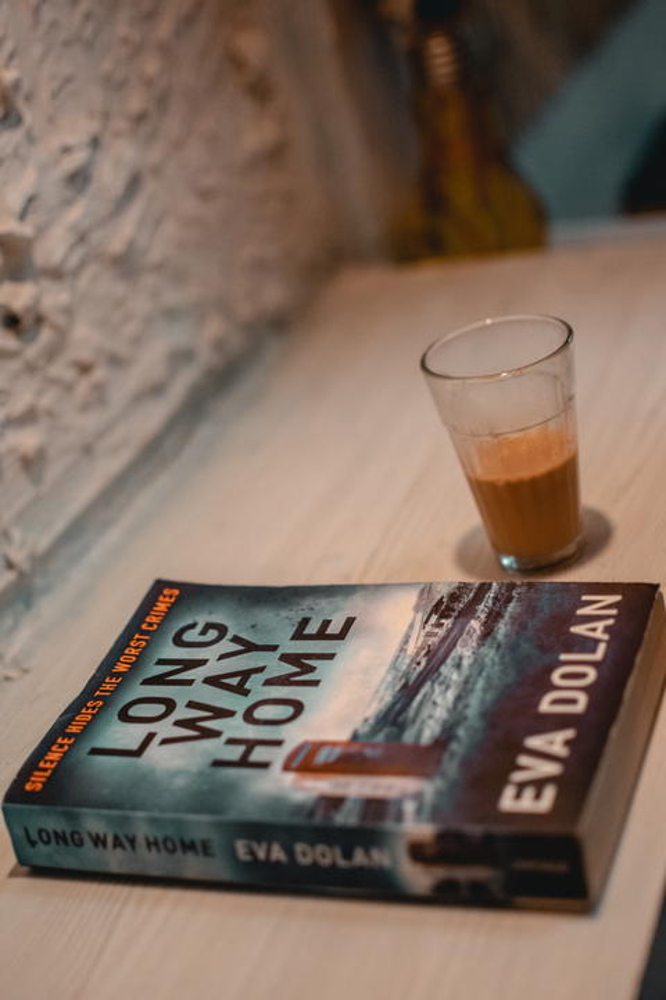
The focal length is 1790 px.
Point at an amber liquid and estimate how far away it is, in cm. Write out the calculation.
Location: (527, 493)
Edges: (515, 434), (544, 564)
Size in the image = √((544 - 515)² + (564 - 434)²) = 133 px
Real size ≈ 5.6 cm
Distance = focal length × real size / size in the image = 1790 × 5.6 / 133 = 75.4 cm
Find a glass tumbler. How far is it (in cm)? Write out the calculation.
Location: (515, 431)
Edges: (490, 320), (540, 567)
Size in the image = √((540 - 490)² + (567 - 320)²) = 252 px
Real size ≈ 10.5 cm
Distance = focal length × real size / size in the image = 1790 × 10.5 / 252 = 74.6 cm
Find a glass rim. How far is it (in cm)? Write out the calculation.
Location: (490, 322)
Edges: (421, 364), (572, 329)
Size in the image = √((572 - 421)² + (364 - 329)²) = 155 px
Real size ≈ 6.5 cm
Distance = focal length × real size / size in the image = 1790 × 6.5 / 155 = 75.1 cm
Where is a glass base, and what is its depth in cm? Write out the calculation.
Location: (540, 561)
Edges: (501, 565), (579, 550)
Size in the image = √((579 - 501)² + (565 - 550)²) = 79 px
Real size ≈ 3.4 cm
Distance = focal length × real size / size in the image = 1790 × 3.4 / 79 = 77.0 cm
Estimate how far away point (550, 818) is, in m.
0.607
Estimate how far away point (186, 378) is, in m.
0.992
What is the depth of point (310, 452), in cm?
92.6
